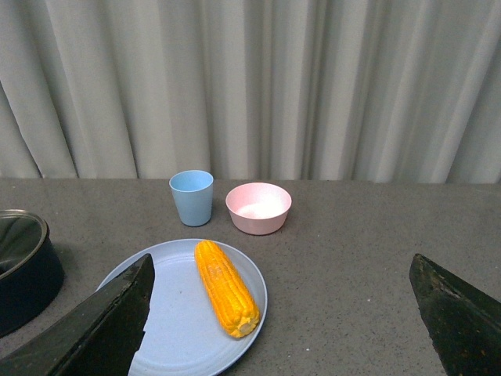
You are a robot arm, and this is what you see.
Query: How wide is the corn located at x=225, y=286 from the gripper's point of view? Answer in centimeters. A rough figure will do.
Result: 5
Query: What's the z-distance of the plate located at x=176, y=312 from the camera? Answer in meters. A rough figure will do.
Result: 0.41
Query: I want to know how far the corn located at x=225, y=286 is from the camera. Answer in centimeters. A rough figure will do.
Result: 39
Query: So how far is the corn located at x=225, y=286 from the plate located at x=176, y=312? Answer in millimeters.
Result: 81
